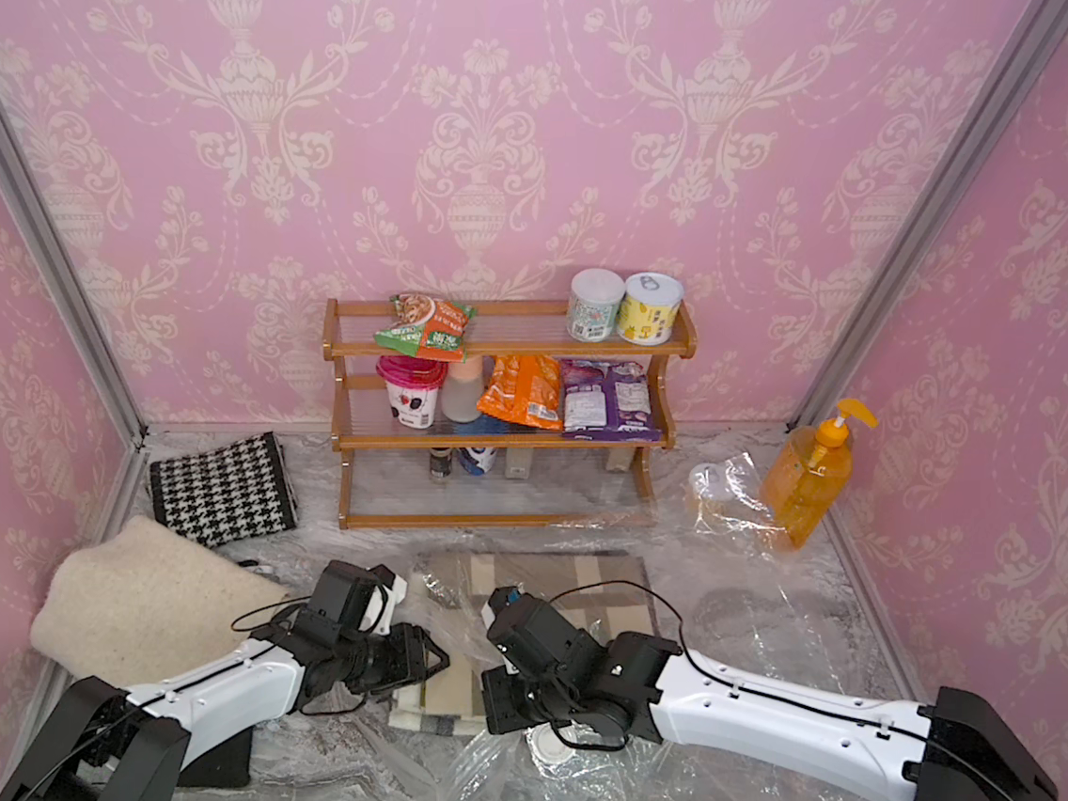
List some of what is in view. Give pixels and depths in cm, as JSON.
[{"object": "black white houndstooth scarf", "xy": [235, 492], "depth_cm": 108.5}, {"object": "yellow white cup can", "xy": [640, 323], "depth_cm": 90.2}, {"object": "pink lid yogurt cup", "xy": [413, 384], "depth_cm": 96.2}, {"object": "wooden three-tier shelf", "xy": [411, 375], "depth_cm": 95.2}, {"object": "red green snack packet", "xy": [426, 325], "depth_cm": 89.1}, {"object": "green white cup can", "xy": [594, 319], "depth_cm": 90.0}]
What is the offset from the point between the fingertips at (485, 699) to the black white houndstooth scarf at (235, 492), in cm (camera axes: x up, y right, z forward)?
24.5, -36.8, 26.4
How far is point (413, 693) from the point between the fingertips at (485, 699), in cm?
10.8
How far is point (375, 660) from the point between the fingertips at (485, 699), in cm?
14.5
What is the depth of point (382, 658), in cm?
78.4
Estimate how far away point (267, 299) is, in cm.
106.2
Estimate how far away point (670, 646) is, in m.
0.584
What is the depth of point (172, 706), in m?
0.499
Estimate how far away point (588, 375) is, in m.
1.048
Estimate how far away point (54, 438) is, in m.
1.027
